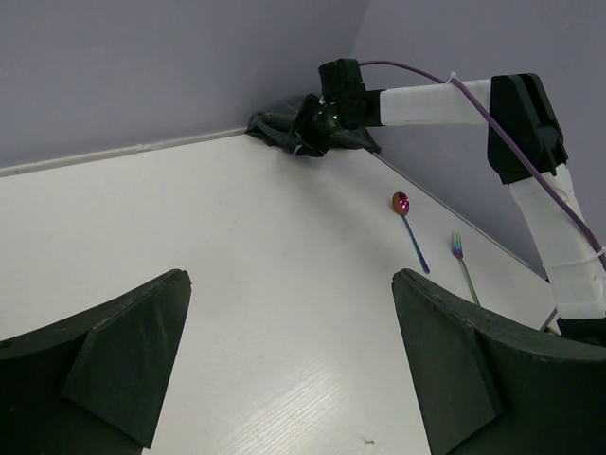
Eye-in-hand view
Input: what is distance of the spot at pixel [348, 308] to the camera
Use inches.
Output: 21.8 in
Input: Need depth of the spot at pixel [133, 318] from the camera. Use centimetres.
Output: 10.2 cm
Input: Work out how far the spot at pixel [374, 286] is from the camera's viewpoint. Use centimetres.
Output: 60.0 cm
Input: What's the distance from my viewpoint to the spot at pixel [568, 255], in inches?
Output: 17.7 in
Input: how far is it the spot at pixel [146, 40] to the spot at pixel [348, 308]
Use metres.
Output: 0.549 m
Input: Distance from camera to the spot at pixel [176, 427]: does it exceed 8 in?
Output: Yep
